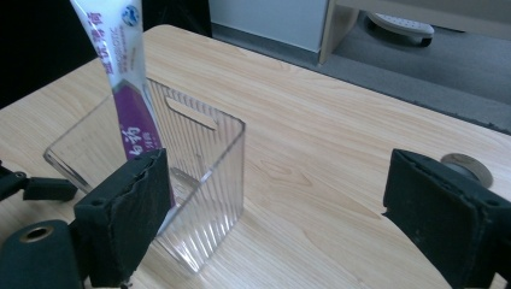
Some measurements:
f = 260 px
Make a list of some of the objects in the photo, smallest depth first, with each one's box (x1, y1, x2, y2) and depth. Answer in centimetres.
- purple white toothpaste tube: [71, 0, 161, 159]; 16.4 cm
- clear plastic basket: [43, 79, 245, 272]; 21.8 cm

